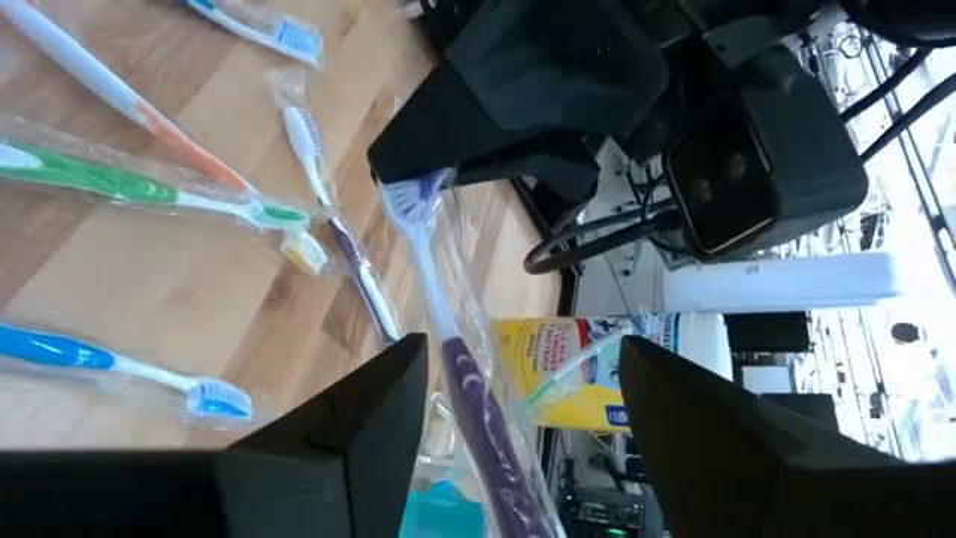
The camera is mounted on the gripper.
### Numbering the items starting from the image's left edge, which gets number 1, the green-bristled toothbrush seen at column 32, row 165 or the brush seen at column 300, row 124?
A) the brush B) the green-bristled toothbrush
B) the green-bristled toothbrush

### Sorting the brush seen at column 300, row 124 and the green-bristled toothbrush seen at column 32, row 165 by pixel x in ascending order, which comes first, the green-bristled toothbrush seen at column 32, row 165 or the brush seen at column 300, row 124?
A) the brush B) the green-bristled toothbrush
B) the green-bristled toothbrush

